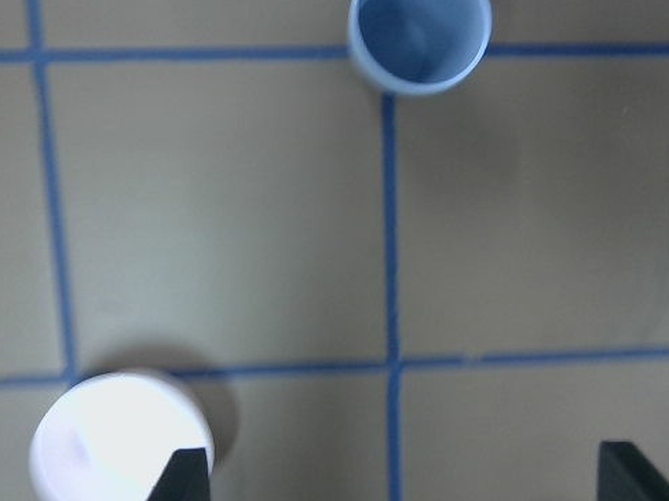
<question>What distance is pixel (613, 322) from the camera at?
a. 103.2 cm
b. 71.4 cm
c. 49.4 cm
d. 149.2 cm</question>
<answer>c</answer>
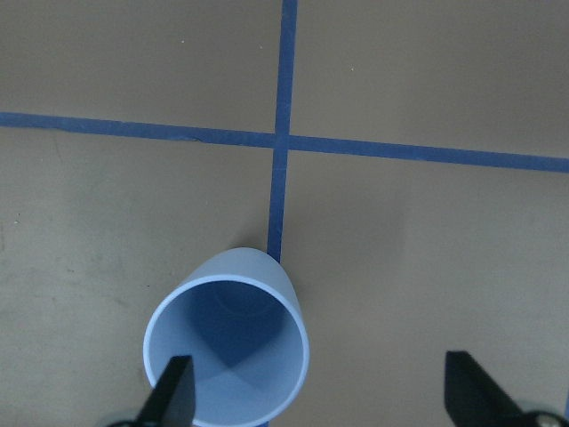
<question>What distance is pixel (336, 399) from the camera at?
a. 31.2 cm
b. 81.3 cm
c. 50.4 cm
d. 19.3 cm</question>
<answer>a</answer>
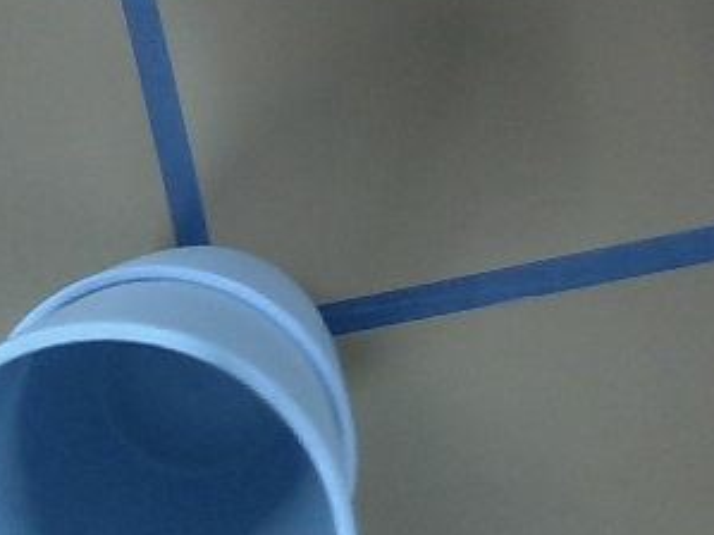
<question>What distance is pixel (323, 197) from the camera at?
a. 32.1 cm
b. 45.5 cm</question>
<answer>a</answer>
